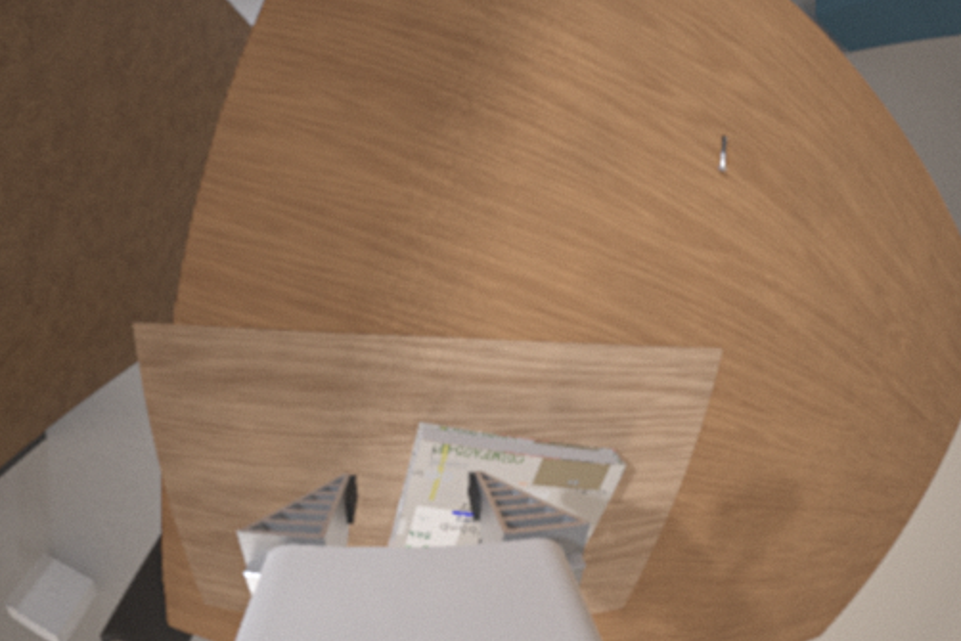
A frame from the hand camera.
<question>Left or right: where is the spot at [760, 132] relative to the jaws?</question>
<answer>Measured against the claw, the spot at [760, 132] lies right.</answer>
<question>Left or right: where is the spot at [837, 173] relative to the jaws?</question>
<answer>Measured against the claw, the spot at [837, 173] lies right.</answer>
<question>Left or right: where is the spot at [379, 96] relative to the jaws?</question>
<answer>Measured against the claw, the spot at [379, 96] lies left.</answer>
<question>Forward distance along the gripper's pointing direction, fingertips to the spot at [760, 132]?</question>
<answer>Counting only the direction the gripper points, the spot at [760, 132] is ahead of the jaw tips by 7.1 cm.</answer>
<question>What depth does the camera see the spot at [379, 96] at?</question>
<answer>The picture puts the spot at [379, 96] at a depth of 18.4 cm.</answer>
